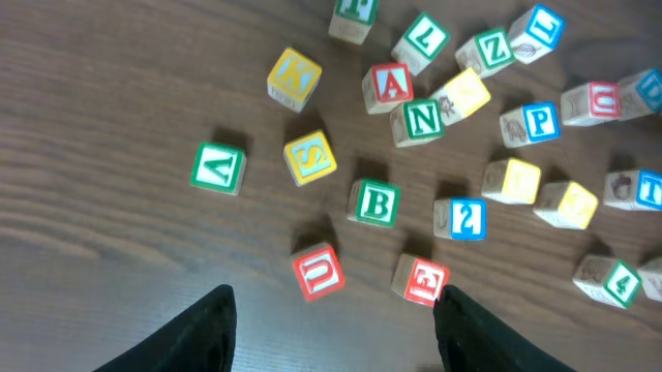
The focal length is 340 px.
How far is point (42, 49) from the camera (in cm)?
24.1
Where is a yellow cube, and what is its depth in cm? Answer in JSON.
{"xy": [511, 181], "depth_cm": 26.5}
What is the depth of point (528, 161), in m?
0.303
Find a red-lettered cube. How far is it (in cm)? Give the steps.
Pixel: (318, 272)
Edges: (309, 248), (327, 293)
Span in the image = √((327 - 309)² + (293 - 248)²) = 48 px
Real span ≈ 3.4 cm
Distance from the camera = focal length × real span / span in the image = 340 × 3.4 / 48 = 24.1 cm
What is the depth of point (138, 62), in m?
0.252
